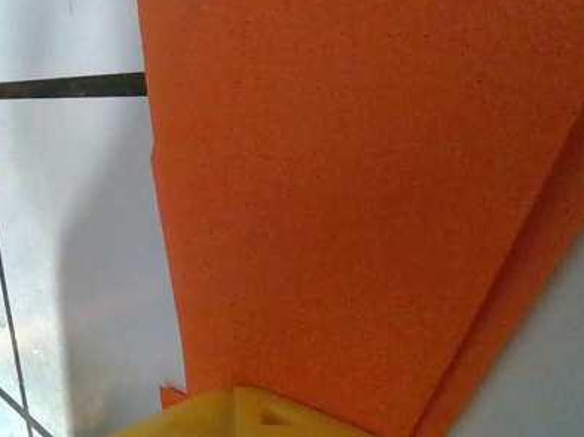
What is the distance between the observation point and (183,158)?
0.089 m

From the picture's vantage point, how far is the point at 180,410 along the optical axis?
0.081 m

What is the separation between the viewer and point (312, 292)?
7.8 centimetres

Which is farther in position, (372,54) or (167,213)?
(167,213)

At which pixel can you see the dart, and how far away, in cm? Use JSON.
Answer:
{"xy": [385, 110], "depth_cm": 6.4}

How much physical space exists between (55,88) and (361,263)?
7.9cm

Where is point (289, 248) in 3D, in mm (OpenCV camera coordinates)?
(-1, 4, 79)

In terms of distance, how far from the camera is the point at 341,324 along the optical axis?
0.076 m

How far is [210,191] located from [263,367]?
27mm

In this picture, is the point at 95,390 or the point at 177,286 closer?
the point at 177,286

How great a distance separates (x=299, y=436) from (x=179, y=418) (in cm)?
1.7

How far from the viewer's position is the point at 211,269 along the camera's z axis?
9.0 centimetres

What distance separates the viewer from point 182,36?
0.271ft

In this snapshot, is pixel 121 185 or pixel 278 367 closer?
pixel 278 367

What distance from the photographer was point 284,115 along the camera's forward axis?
0.074 metres

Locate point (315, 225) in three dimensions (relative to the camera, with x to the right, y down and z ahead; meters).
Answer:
(0.003, 0.001, 0.075)

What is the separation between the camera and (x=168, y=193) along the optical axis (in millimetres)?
94

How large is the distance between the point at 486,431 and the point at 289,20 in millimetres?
52
